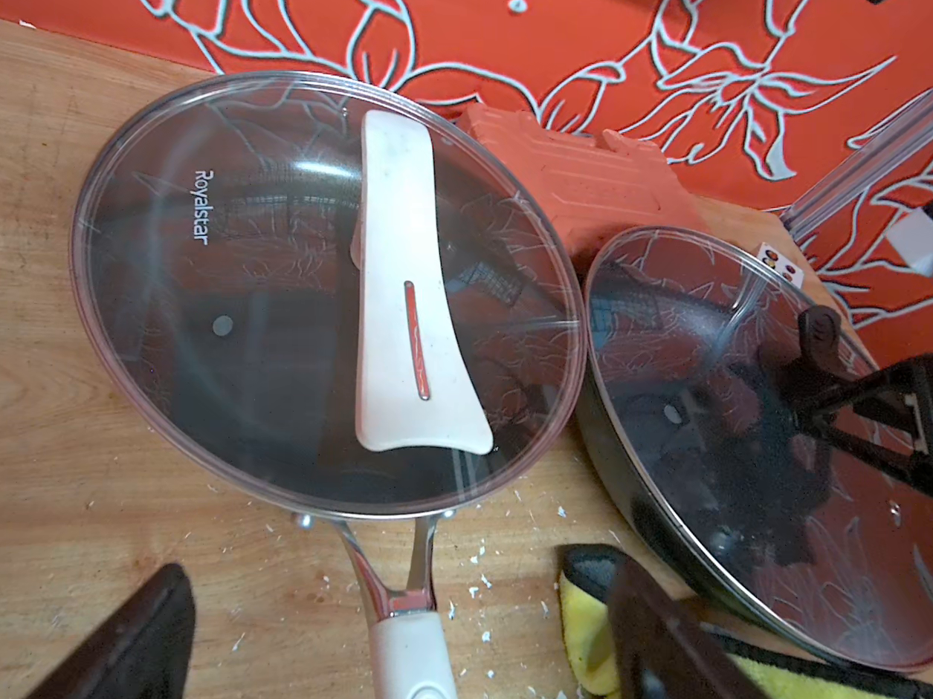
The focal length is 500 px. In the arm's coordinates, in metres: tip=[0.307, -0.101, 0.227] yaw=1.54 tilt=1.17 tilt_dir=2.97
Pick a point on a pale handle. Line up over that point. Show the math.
Pale handle: at (415, 691)
Where the gripper would land: (258, 678)
Gap right in the picture ≈ 0.046 m
Gap up in the picture ≈ -0.009 m
Picture right, in the arm's axes = (cos(yaw), sin(yaw)) = (cos(1.54), sin(1.54)) = (0.031, 1.000)
Picture up, in the arm's axes = (-sin(yaw), cos(yaw)) = (-1.000, 0.031)
Move = gap right × picture right + gap up × picture up = 0.046 × (0.031, 1.000) + (-0.009) × (-1.000, 0.031) = (0.010, 0.046) m
New position = tip + move = (0.307, -0.101) + (0.010, 0.046) = (0.317, -0.055) m
Length of the move = √(0.010² + 0.046²) = 0.047 m
Lined up to begin with (within 0.02 m)? 0.047 ≥ 0.02, so no
